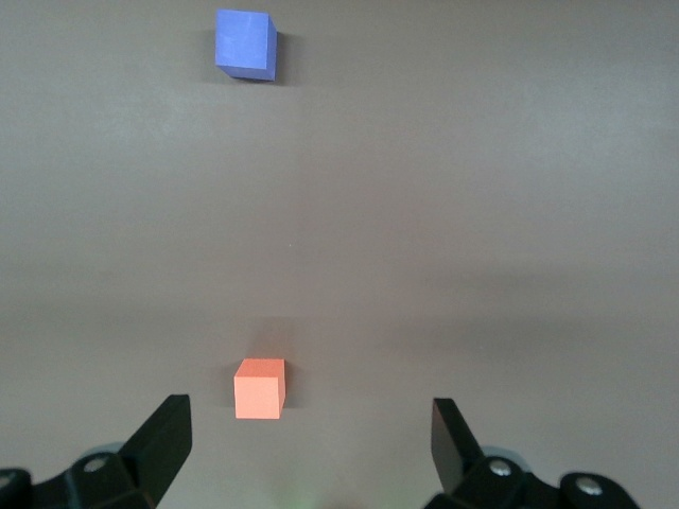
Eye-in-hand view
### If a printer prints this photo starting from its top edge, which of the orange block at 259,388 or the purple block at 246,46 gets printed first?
The purple block

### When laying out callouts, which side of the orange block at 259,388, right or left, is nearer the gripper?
Right

